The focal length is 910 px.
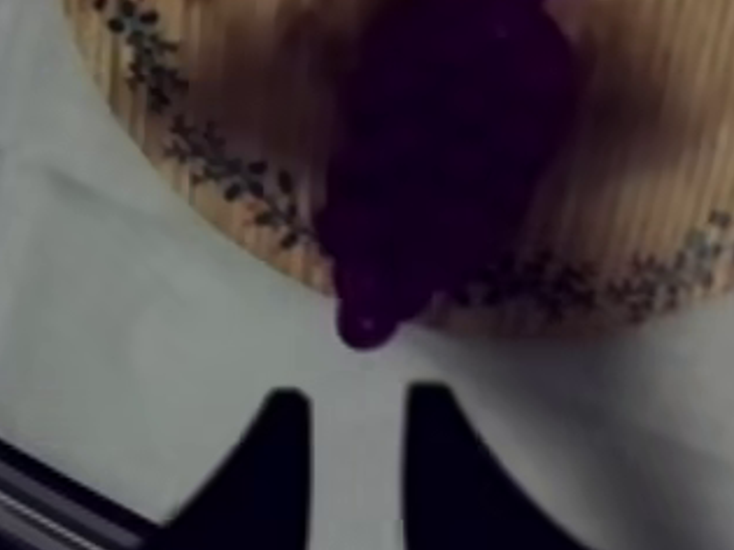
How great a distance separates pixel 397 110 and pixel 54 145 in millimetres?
147

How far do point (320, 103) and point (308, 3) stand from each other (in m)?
0.033

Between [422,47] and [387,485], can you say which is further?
[387,485]

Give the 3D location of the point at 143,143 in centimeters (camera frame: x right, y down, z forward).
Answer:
(-7.7, -4.4, 30.2)

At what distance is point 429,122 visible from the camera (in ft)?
0.794

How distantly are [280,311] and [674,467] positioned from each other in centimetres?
15.3

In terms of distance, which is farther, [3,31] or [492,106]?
[3,31]

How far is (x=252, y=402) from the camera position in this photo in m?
0.338

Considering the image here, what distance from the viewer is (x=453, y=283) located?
26.7 centimetres

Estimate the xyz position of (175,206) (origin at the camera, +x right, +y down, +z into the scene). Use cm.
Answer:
(-6.8, -2.4, 31.8)

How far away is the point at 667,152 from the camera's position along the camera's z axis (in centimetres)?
26.8

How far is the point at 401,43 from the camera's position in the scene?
24.4cm

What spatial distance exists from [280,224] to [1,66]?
0.415 feet

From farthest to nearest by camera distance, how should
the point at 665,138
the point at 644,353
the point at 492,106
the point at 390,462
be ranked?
the point at 390,462
the point at 644,353
the point at 665,138
the point at 492,106

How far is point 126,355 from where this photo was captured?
344 millimetres

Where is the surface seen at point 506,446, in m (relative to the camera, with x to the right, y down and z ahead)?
(0.050, 0.062, 0.321)

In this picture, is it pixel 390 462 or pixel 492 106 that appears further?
pixel 390 462

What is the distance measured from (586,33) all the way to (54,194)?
201 mm

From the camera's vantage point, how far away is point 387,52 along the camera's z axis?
0.809ft

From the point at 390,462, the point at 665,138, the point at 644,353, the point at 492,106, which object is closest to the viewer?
the point at 492,106

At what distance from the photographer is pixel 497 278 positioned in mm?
291

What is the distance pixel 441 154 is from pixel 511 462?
5.18 inches

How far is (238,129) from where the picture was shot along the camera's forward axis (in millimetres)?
296
